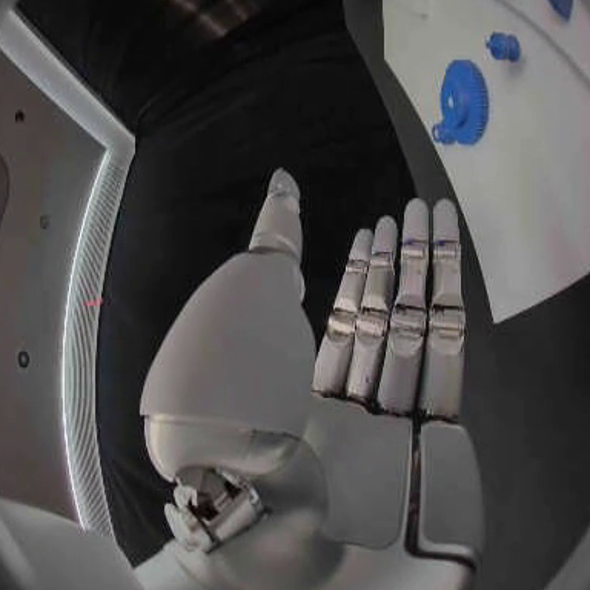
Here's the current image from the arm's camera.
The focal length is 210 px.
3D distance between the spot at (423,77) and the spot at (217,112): 117.5 cm
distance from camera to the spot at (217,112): 95.7 cm
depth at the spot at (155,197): 99.7 cm
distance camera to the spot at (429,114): 17.9 cm
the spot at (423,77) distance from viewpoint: 16.1 cm
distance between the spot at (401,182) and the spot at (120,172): 185.1 cm
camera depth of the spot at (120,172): 116.1 cm
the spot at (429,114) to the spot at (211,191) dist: 88.4 cm
